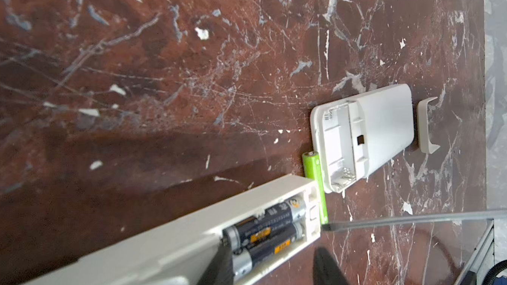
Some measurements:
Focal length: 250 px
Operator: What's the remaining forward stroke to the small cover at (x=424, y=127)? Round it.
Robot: 18 cm.
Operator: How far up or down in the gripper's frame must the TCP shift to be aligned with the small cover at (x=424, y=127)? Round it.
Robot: Down 4 cm.
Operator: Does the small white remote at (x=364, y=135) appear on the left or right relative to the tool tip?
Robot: Right.
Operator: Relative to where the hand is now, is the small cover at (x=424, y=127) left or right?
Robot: Right.
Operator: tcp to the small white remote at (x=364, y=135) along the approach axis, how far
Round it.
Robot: 9 cm.
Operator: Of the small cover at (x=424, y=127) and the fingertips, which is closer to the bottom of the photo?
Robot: The fingertips.
